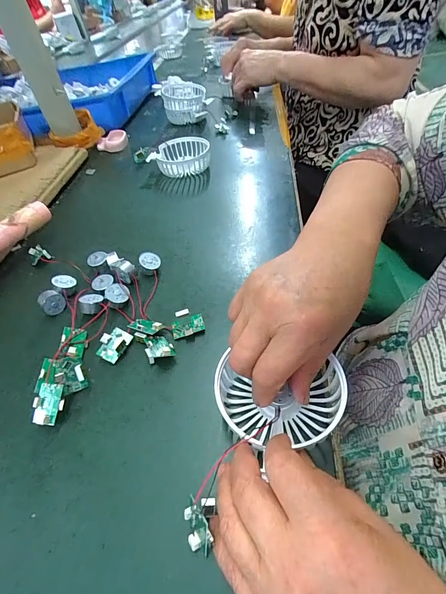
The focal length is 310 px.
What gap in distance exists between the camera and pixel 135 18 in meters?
1.787

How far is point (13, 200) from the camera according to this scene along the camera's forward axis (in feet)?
1.493

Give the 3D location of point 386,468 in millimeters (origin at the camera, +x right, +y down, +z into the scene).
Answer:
(139, 146, 264)

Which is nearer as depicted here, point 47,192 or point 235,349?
point 235,349

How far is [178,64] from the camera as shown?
3.077 ft

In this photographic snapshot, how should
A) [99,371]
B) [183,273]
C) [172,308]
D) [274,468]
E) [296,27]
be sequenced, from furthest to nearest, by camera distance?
1. [296,27]
2. [183,273]
3. [172,308]
4. [99,371]
5. [274,468]

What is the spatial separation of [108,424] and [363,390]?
0.248 meters

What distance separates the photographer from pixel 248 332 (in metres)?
0.202

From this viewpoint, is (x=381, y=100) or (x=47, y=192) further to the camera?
(x=381, y=100)

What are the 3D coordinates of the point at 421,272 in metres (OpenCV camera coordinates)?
(0.358, -0.044, 0.561)

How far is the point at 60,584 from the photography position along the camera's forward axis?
0.187 metres

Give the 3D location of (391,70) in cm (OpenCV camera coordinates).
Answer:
(28.1, -37.7, 51.9)

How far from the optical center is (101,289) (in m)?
0.333

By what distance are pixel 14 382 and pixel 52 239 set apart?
203 millimetres

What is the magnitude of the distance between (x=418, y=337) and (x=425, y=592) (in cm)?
18.4

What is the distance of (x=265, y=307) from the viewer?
195 millimetres

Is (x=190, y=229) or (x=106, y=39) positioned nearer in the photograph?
(x=190, y=229)

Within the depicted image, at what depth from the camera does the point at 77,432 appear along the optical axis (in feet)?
0.800

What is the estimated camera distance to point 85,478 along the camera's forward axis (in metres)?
0.223

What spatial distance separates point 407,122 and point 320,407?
0.270 m

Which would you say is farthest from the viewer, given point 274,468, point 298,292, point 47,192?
point 47,192

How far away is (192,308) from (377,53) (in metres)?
0.536

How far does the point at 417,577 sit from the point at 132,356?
9.22 inches
